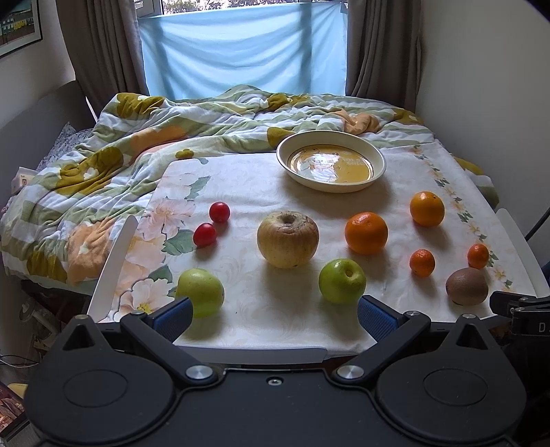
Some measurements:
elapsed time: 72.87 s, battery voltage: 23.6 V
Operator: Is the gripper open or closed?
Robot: The gripper is open.
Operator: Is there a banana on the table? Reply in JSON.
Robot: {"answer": false}
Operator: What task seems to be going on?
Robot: The robot seems to be getting ready to pick up fruit from the table, perhaps to put it in the bowl.
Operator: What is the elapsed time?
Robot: The elapsed time is 72.87 s.
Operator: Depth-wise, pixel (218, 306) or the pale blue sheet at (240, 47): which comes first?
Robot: Pixel (218, 306).
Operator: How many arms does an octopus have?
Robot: An octopus has eight arms.
